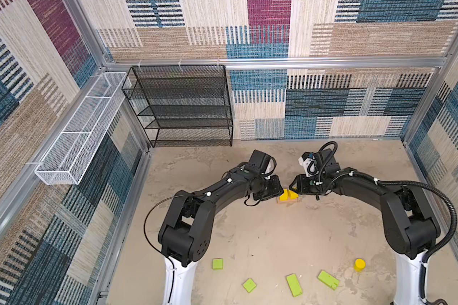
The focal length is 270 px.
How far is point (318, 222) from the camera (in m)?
0.976
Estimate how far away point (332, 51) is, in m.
0.952
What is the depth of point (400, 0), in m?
0.823
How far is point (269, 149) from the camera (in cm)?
120.0
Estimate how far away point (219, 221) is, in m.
0.985
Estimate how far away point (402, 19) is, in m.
0.868
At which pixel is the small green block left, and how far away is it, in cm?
(217, 263), 87.3 cm
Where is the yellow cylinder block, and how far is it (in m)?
(360, 263), 0.857 m
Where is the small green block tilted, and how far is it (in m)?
(249, 285), 0.834 m
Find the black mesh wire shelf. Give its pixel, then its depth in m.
(175, 105), 1.122 m
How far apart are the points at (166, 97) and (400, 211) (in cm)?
93.2
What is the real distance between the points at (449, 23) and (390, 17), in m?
0.202
